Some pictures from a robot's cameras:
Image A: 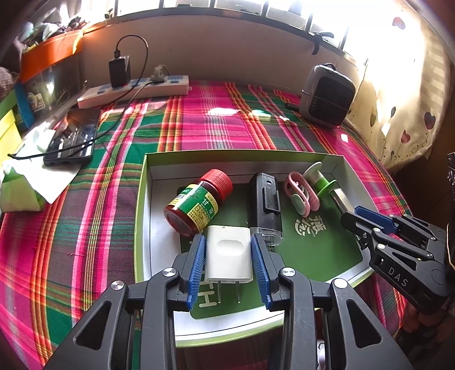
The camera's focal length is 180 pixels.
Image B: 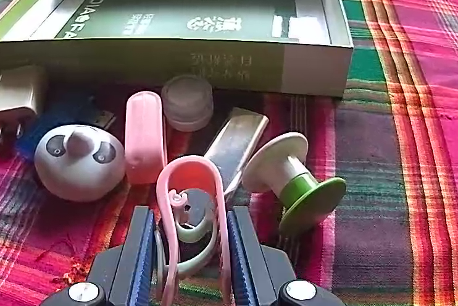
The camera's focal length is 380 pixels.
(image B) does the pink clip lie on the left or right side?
left
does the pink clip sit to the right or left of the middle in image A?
right
